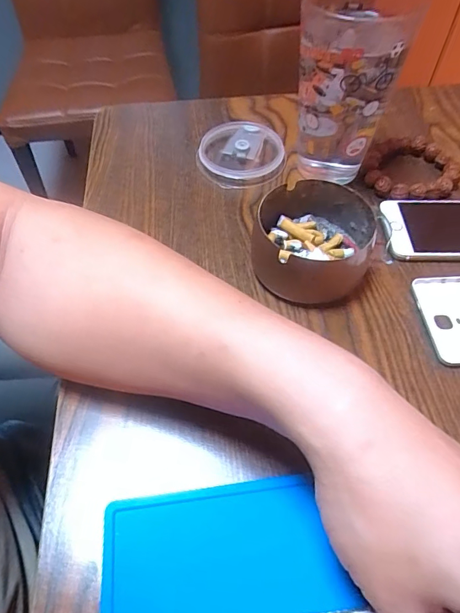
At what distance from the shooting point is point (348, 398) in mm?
179

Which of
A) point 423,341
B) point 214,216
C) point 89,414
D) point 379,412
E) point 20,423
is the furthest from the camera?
point 20,423

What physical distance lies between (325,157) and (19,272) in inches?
11.19

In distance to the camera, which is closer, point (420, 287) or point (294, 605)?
point (294, 605)

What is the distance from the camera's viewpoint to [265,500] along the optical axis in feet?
0.80

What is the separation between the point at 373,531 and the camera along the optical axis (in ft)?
0.54

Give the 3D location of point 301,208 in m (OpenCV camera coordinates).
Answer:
(0.058, -0.080, 0.354)

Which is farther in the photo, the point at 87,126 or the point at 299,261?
the point at 87,126

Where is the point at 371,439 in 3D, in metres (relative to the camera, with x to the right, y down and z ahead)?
(0.054, 0.051, 0.171)

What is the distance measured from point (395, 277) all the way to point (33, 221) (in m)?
0.26

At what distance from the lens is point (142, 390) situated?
247 millimetres

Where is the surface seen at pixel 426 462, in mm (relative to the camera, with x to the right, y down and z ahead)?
(74, 59, 169)

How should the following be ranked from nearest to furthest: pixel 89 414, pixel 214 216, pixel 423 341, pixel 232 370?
pixel 232 370 < pixel 89 414 < pixel 423 341 < pixel 214 216

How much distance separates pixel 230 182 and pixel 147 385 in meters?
0.23

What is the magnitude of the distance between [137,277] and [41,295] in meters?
0.06

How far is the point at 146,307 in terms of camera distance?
0.718ft

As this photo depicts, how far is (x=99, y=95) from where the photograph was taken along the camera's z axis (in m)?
1.19

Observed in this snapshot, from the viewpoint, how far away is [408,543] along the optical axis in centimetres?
16.0

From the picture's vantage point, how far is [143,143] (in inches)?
17.47

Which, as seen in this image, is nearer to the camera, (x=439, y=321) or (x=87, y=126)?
(x=439, y=321)

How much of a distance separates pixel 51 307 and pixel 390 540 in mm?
192

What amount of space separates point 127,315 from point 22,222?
91 mm

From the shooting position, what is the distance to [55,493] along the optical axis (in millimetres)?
248
